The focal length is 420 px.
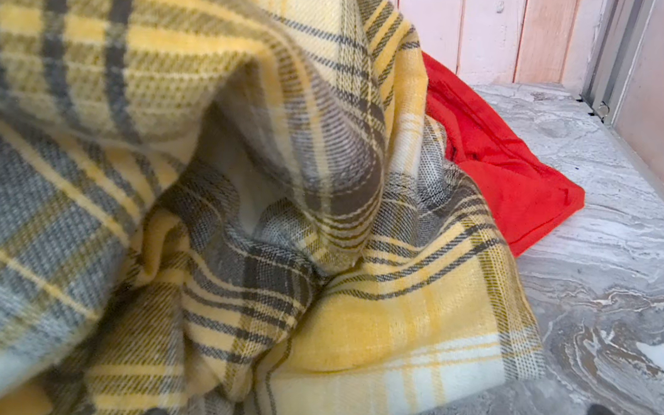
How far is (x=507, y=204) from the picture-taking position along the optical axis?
27.1 cm

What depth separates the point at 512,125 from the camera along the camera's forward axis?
36.8 centimetres

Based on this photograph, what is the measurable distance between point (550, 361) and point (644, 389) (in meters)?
0.043

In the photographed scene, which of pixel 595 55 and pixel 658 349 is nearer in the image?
pixel 658 349

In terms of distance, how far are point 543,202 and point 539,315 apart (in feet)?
0.278

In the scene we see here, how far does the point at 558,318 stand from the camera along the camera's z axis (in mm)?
222

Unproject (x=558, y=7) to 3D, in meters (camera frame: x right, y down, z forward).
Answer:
(0.230, -0.191, 0.397)

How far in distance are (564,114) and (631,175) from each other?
0.098 meters

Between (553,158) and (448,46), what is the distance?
0.170 meters

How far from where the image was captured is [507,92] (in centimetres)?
42.0

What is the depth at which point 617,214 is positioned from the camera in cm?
27.3

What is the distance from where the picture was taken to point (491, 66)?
0.436 m

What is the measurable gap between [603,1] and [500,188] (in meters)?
0.269

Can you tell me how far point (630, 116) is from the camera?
40.2 centimetres

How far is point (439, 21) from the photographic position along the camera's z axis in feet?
1.369

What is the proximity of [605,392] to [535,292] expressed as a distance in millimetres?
58

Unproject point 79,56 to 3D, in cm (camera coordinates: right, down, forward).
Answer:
(-3.8, -2.2, 6.9)

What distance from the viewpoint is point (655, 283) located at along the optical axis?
230mm

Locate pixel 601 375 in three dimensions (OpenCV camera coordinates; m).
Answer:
(0.133, 0.077, 0.197)
